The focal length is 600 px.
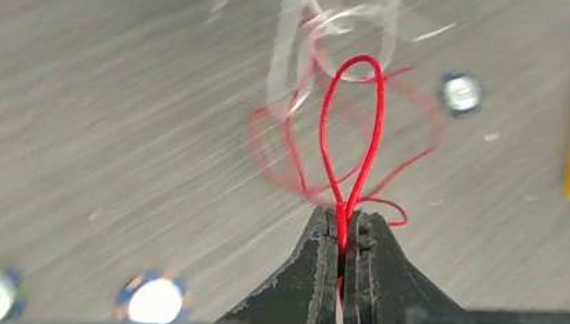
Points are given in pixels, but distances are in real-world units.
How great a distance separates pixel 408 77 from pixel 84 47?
0.766ft

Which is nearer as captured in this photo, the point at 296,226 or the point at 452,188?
the point at 296,226

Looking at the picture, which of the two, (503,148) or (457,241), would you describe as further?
(503,148)

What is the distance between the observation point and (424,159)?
1.483 feet

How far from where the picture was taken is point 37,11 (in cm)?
37.8

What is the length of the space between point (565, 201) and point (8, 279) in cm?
42.0

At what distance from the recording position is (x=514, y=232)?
0.468 m

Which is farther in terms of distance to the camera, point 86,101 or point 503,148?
point 503,148

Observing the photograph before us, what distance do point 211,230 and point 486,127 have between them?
244 millimetres

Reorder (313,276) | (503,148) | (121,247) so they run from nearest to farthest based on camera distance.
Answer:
(313,276) → (121,247) → (503,148)

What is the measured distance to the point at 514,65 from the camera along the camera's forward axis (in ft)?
1.654

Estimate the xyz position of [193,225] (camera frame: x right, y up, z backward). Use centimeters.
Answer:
(-5.6, -3.9, -38.4)

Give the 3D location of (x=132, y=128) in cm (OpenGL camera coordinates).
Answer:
(-9.2, 2.1, -38.3)

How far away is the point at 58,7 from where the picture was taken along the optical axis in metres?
0.383

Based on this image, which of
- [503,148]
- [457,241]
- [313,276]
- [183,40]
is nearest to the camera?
[313,276]

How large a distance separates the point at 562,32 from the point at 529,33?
0.141ft

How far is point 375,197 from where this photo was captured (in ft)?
1.416

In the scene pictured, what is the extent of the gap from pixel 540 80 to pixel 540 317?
0.530 m

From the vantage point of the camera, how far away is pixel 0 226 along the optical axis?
0.350 metres

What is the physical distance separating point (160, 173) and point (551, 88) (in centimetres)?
35.2

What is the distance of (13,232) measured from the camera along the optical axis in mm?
351

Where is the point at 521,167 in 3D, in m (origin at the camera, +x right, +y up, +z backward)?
(0.200, -0.005, -0.484)

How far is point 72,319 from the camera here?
35.2 cm
